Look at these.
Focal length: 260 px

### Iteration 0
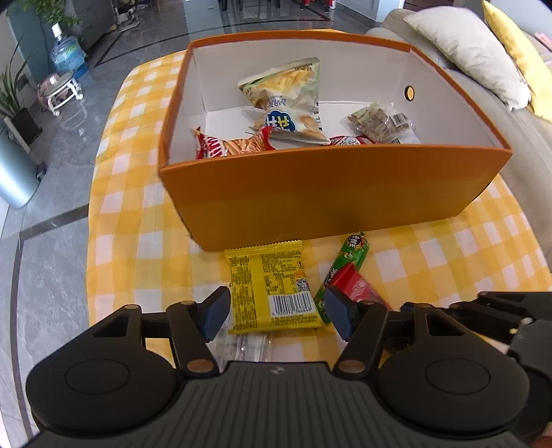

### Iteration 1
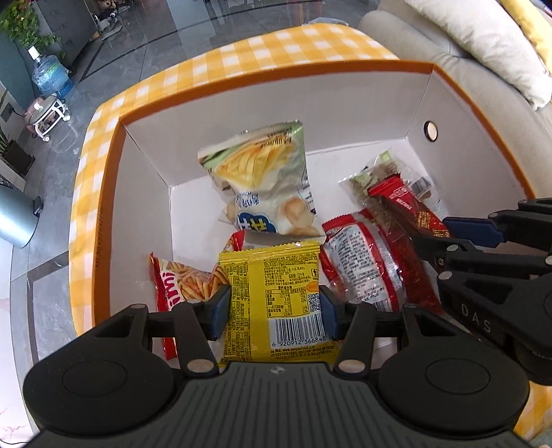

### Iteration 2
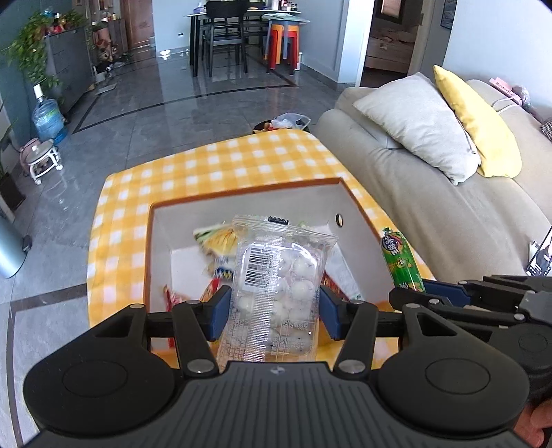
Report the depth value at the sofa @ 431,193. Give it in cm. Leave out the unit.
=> 58.3
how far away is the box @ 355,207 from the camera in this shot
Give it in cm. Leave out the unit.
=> 36.2
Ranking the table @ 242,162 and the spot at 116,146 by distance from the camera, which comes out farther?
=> spot at 116,146
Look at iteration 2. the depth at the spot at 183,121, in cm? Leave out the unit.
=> 160.2
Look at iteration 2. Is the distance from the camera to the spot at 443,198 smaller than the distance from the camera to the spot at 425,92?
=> Yes
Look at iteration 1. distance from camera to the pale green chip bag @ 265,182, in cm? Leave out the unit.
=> 18.9
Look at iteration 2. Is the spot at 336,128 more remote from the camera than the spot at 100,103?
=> No
